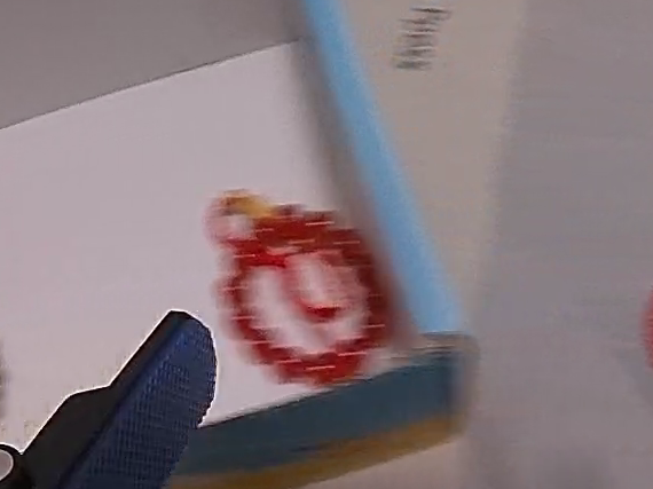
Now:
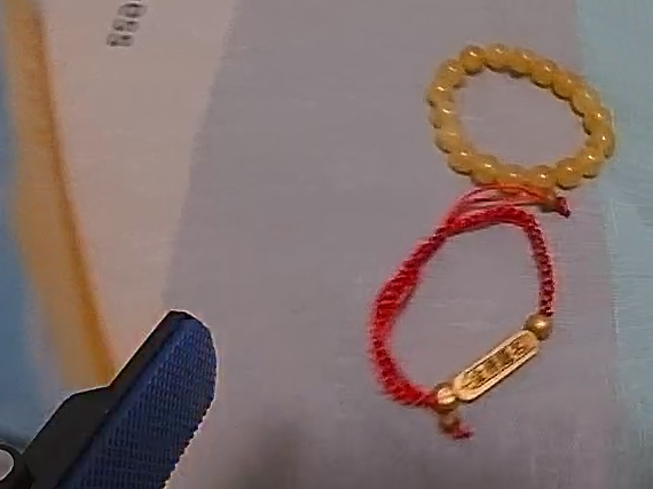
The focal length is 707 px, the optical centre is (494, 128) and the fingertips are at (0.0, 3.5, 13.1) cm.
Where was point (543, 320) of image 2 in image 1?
out of view
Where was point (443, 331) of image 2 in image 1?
out of view
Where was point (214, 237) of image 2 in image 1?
[517, 242]
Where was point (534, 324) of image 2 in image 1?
out of view
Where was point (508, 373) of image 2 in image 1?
out of view
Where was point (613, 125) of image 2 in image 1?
out of view
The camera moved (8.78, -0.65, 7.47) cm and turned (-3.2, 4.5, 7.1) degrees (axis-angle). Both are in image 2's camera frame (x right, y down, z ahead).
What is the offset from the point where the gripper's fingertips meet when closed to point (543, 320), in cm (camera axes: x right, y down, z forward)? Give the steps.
In image 1: out of view, so can't triangulate
Estimated depth ≈ 21.1 cm
Right of the camera ≈ 1.5 cm
Down from the camera ≈ 5.9 cm
From the fingertips = (right, down, depth) − fingertips = (1.5, 5.9, 21.1) − (0.0, 3.5, 13.1) = (1.5, 2.4, 8.0) cm
Between the fingers? no
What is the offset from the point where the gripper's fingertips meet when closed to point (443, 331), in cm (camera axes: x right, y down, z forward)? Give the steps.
In image 1: out of view, so can't triangulate
Estimated depth ≈ 21.3 cm
Right of the camera ≈ -1.6 cm
Down from the camera ≈ 6.3 cm
From the fingertips = (right, down, depth) − fingertips = (-1.6, 6.3, 21.3) − (0.0, 3.5, 13.1) = (-1.6, 2.8, 8.2) cm
Between the fingers? no
